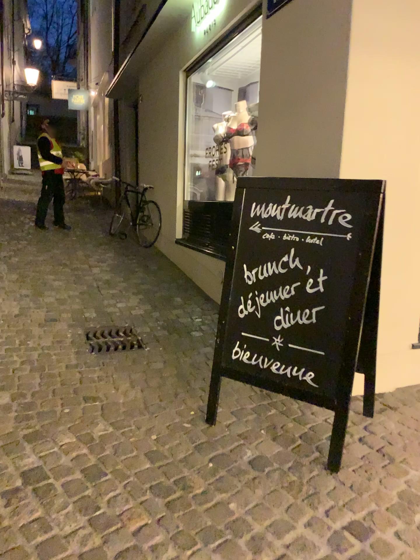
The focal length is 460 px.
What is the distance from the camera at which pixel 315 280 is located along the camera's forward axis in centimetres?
206

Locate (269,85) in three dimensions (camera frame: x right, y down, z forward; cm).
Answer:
(40, -126, 311)

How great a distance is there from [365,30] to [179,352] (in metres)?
2.18

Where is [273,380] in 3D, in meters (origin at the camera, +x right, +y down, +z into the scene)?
(0.30, 0.49, 2.13)

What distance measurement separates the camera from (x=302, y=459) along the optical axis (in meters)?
2.05

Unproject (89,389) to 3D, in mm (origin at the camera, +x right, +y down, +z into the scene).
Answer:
(-668, 646, 2594)

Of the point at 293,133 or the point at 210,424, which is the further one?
the point at 293,133

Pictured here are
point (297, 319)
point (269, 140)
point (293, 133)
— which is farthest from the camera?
point (269, 140)

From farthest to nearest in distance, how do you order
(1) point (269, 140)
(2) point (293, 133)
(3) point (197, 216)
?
1. (3) point (197, 216)
2. (1) point (269, 140)
3. (2) point (293, 133)

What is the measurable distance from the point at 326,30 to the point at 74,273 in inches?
134

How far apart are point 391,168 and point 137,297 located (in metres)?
2.54

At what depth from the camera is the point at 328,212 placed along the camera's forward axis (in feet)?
6.67

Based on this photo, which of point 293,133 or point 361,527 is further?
point 293,133

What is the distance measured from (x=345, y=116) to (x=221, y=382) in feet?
5.30

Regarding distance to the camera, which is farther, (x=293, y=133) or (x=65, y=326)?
(x=65, y=326)

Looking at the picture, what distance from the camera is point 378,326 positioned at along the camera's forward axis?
8.96 ft

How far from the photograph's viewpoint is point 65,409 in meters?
2.37

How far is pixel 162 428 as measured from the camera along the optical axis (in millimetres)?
2256

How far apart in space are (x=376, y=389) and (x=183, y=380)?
1145mm

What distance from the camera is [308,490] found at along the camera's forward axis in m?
1.86

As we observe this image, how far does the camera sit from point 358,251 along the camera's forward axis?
1.95 meters

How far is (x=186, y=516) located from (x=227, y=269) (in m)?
1.09

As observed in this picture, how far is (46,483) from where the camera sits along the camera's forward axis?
5.99 feet
